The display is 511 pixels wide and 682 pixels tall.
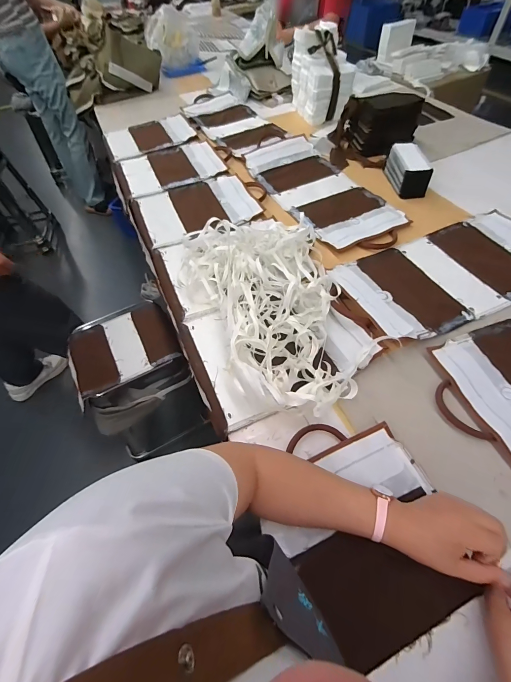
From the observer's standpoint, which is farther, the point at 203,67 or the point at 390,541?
the point at 203,67

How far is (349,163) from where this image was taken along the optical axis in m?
0.99

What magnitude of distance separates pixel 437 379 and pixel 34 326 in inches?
60.88

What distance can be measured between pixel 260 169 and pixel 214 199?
8.26 inches

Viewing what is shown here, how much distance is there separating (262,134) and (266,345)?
0.99 meters

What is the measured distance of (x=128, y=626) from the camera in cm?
14.4

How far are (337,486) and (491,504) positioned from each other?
0.23 metres

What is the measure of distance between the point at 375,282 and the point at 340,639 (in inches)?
23.36

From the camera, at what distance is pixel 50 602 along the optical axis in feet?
0.46

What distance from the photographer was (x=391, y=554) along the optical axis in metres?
0.39

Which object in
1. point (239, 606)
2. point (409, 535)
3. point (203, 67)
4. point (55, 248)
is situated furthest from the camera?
point (55, 248)

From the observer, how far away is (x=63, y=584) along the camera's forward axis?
0.474ft

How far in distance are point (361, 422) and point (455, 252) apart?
0.52 metres

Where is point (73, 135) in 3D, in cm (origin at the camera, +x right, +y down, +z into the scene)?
(-115.8, -130.2, 199.2)

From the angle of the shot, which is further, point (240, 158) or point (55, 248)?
point (55, 248)

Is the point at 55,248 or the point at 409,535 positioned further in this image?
the point at 55,248

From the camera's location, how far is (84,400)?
90.1 cm

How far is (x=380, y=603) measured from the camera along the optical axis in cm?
36.6

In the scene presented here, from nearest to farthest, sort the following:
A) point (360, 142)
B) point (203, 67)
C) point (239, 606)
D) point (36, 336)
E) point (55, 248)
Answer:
point (239, 606) → point (360, 142) → point (36, 336) → point (203, 67) → point (55, 248)

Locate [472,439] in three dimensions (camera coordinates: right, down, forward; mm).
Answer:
(334, 152, 483)

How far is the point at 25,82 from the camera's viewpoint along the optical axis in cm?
182.8

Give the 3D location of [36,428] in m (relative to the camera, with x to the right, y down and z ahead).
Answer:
(-0.989, 0.393, 1.415)

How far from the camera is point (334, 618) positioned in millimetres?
365
